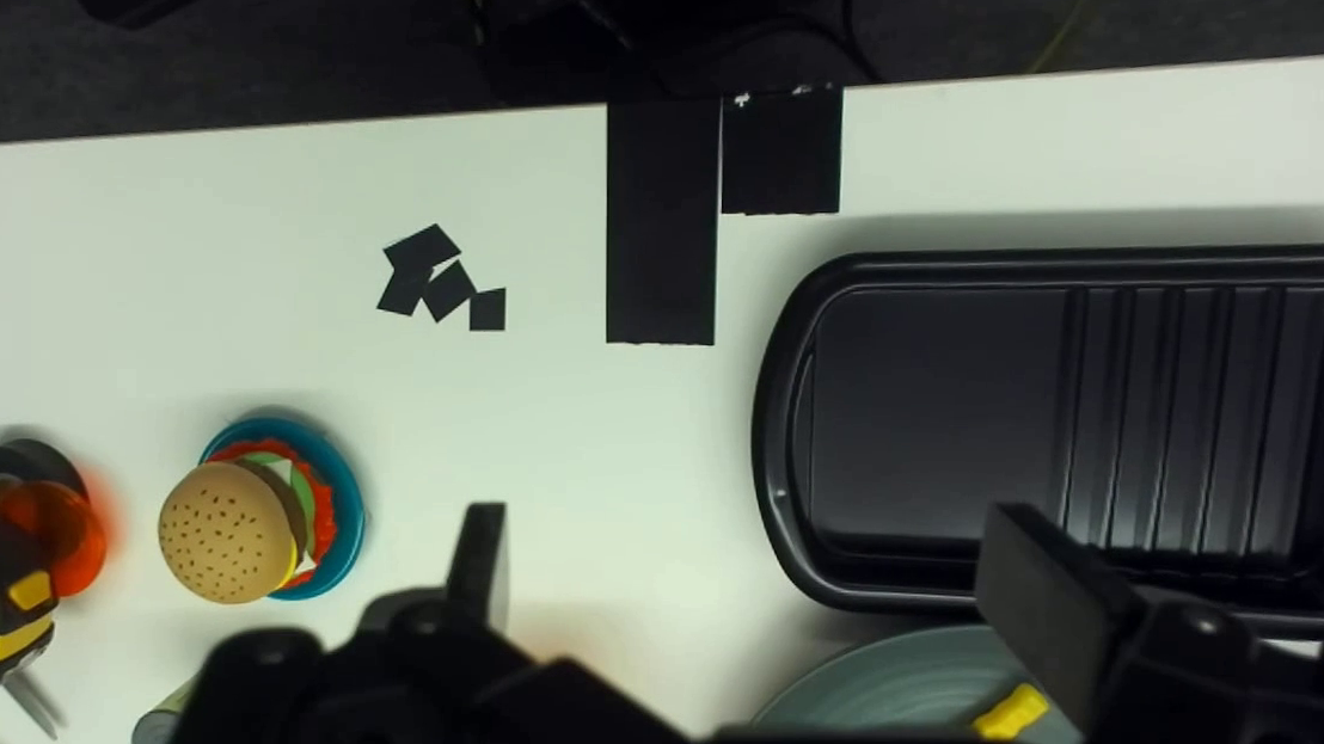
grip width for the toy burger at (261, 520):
9.3 cm
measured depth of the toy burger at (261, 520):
40.1 cm
